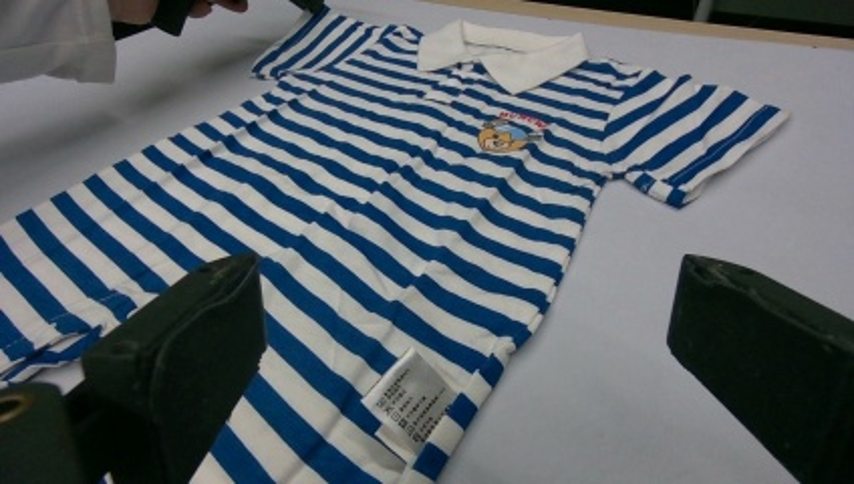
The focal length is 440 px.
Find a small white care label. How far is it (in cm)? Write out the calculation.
Location: (409, 398)
Edges: (378, 437), (439, 375)
Size in the image = √((439 - 378)² + (437 - 375)²) = 87 px
True size ≈ 2.8 cm
Distance from the camera = focal length · true size / size in the image = 440 · 2.8 / 87 = 14.2 cm
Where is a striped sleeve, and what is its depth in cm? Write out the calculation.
Location: (683, 128)
Edges: (615, 108), (733, 160)
Size in the image = √((733 - 615)² + (160 - 108)²) = 129 px
True size ≈ 7.6 cm
Distance from the camera = focal length · true size / size in the image = 440 · 7.6 / 129 = 25.9 cm
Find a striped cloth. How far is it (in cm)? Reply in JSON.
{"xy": [403, 180], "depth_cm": 24.7}
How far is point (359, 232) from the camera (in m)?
0.22
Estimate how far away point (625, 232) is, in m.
0.20
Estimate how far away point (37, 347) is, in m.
0.18
